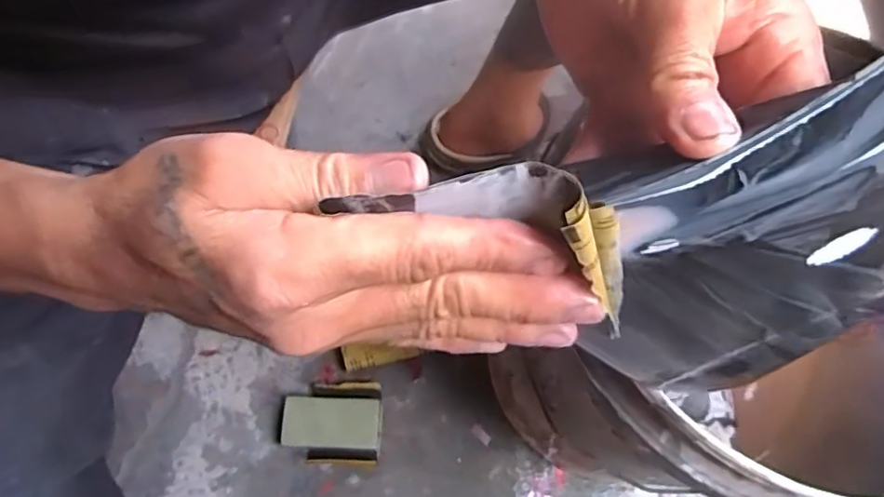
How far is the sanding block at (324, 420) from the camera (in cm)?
62.0
